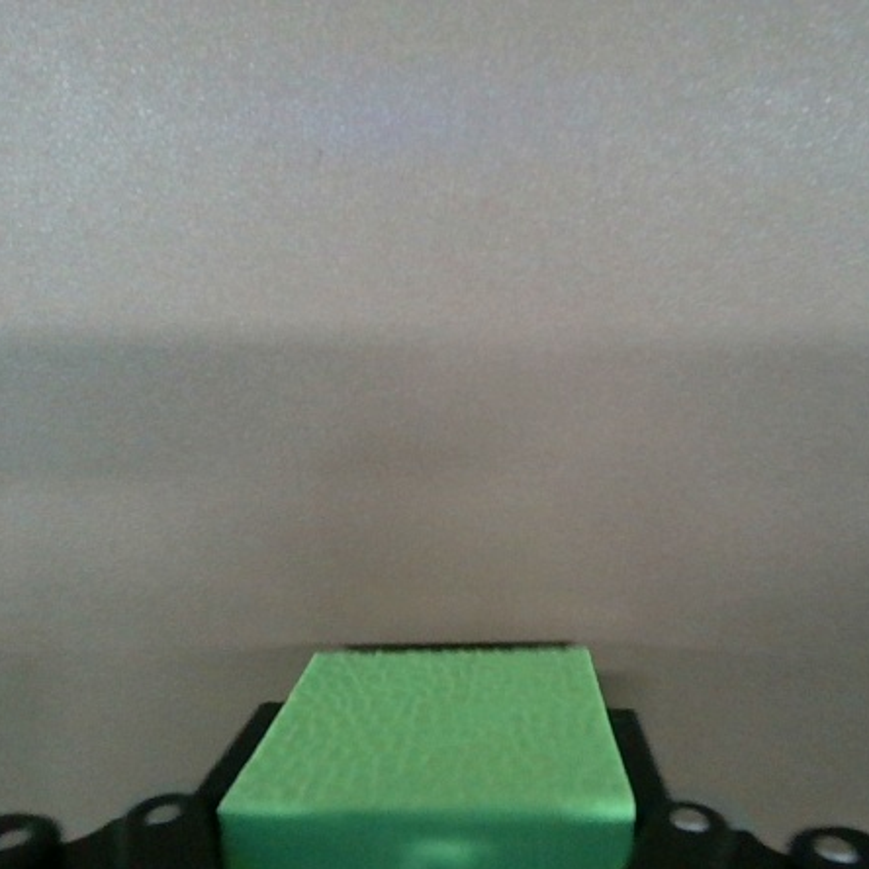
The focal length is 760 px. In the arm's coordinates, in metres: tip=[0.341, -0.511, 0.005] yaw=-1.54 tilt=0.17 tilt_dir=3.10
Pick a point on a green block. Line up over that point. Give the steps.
Green block: at (431, 793)
Where the gripper would land: (450, 739)
Error right in the image ≈ 0.002 m
Error up in the image ≈ 0.027 m (as if seen from straight overhead; perspective puts the point's pixel below the landing spot)
Image right, in the arm's axes = (cos(yaw), sin(yaw)) = (cos(-1.54), sin(-1.54)) = (0.031, -1.000)
Image up, in the arm's axes = (-sin(yaw), cos(yaw)) = (1.000, 0.031)
Move = error right × image right + error up × image up = 0.002 × (0.031, -1.000) + 0.027 × (1.000, 0.031) = (0.027, -0.001) m
Target = tip + move = (0.341, -0.511) + (0.027, -0.001) = (0.368, -0.512) m
Length of the move = √(0.027² + (-0.001)²) = 0.027 m
Lined up already (within 0.02 m)? 0.027 ≥ 0.02, so no
